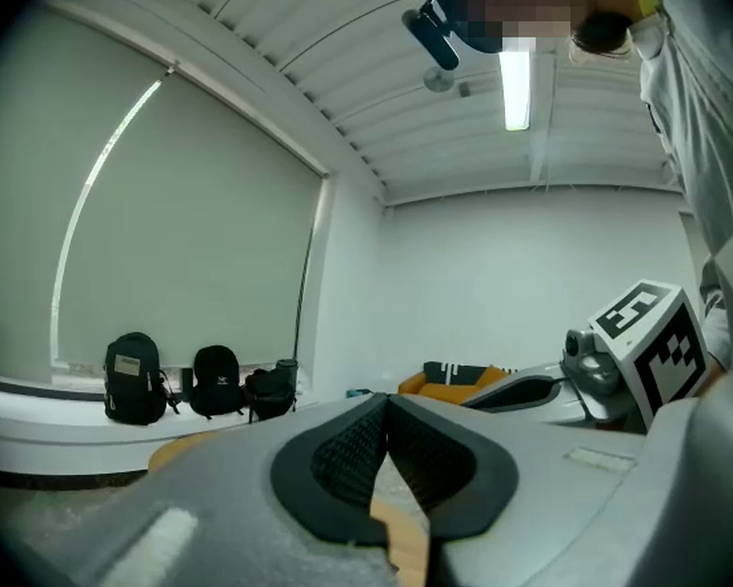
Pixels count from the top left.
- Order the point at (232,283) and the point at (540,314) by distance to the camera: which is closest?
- the point at (232,283)
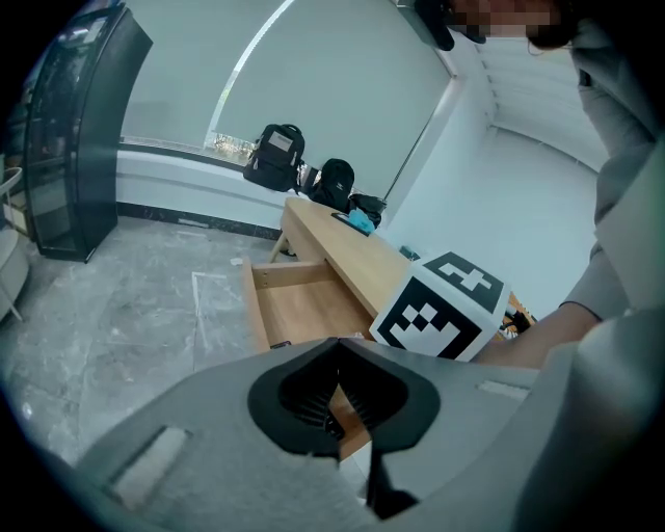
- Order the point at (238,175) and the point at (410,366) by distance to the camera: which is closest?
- the point at (410,366)
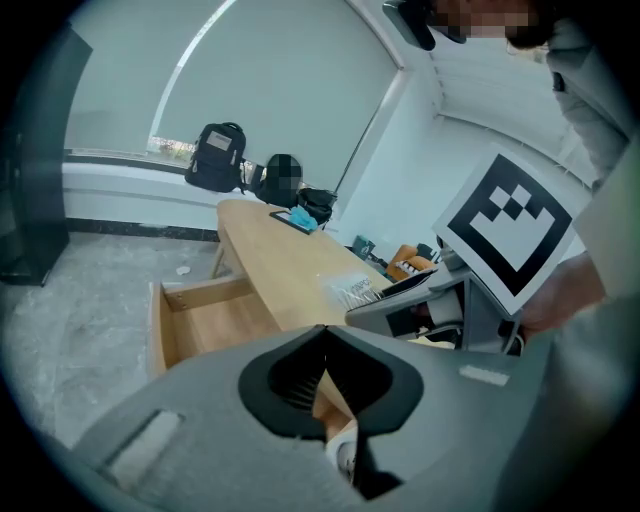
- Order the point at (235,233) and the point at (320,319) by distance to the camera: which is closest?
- the point at (320,319)
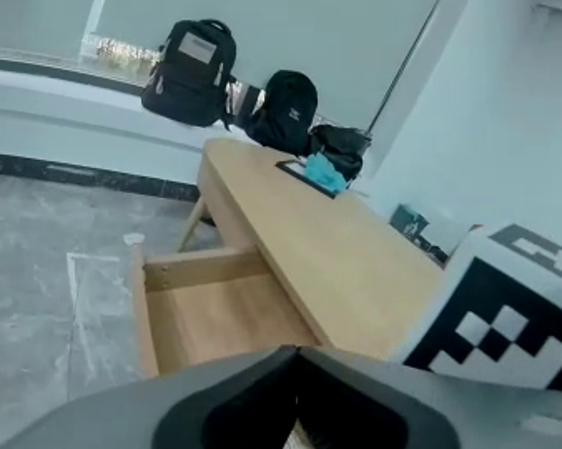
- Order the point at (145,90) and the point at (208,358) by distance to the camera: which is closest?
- the point at (208,358)
